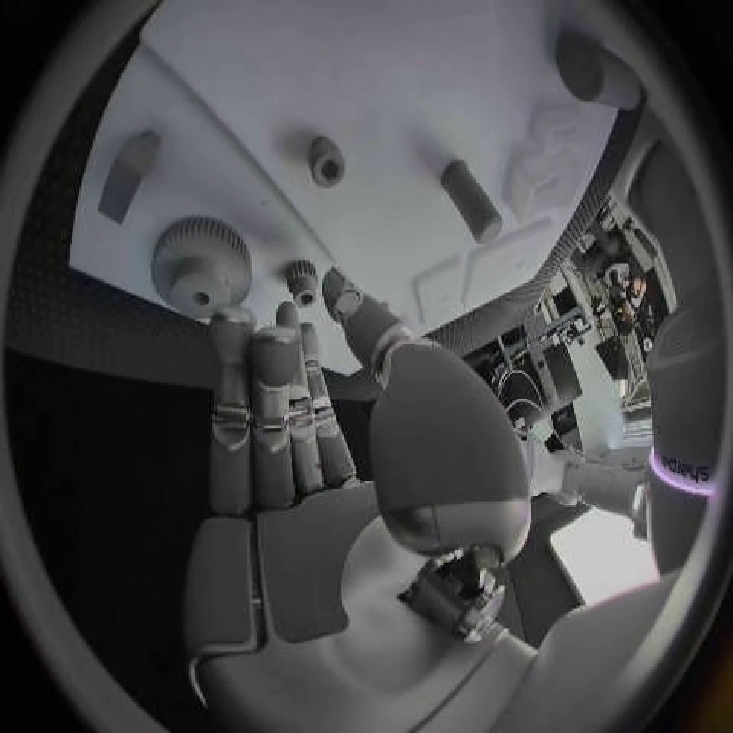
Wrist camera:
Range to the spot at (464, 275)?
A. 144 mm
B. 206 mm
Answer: B.
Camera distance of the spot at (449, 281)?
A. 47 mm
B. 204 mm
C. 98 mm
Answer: B.
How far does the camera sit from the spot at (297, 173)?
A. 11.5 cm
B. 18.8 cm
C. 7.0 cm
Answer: C.
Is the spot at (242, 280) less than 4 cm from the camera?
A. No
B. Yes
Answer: A.
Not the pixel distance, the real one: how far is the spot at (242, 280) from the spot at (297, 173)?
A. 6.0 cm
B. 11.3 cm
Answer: A.
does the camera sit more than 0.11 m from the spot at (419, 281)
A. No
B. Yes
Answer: B.
